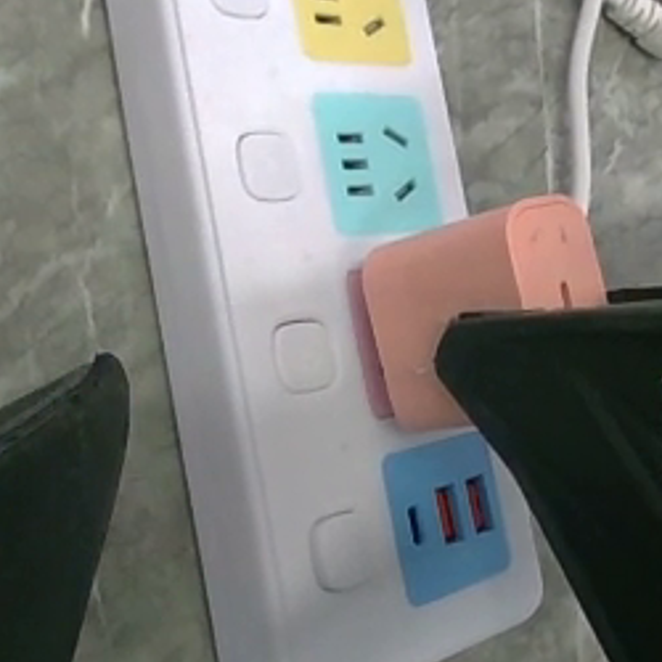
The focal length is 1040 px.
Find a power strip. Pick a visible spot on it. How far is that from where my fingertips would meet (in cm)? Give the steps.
Where the fingertips would meet: at (392, 392), depth ≈ 14.9 cm
Power strip: at (369, 552), depth ≈ 22.2 cm
Forward = object depth − fingertip depth = 22.2 − 14.9 = 7.3 cm
Right of the fingertips ≈ -0.8 cm
Down from the fingertips ≈ 4.3 cm
Distance = √(forward² + right² + down²) = √(7.3² + (-0.8)² + 4.3²) = 8.5 cm
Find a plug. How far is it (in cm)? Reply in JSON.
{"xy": [522, 255], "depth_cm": 19.7}
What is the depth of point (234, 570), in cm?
21.2
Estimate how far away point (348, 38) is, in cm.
24.8
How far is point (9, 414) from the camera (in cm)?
12.2
